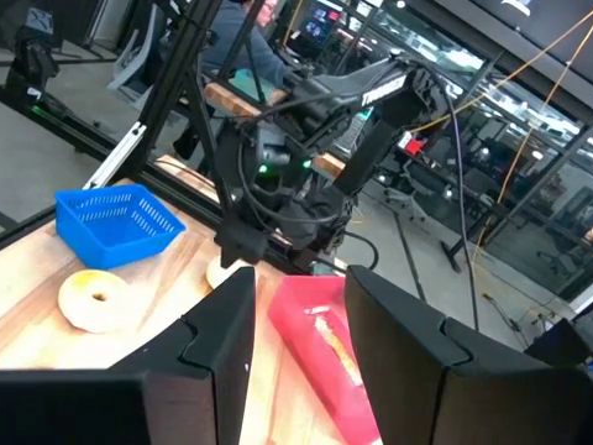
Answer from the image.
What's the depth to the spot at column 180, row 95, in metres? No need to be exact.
Approximately 0.69m.
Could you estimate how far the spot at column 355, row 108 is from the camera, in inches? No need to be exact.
19in or so.
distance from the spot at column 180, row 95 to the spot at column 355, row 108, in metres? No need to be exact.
Somewhere around 0.35m.
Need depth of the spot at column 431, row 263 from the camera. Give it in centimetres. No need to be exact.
Roughly 407cm from the viewpoint.
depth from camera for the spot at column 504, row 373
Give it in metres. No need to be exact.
Around 0.05m.
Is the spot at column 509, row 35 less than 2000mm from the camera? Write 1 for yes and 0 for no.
0
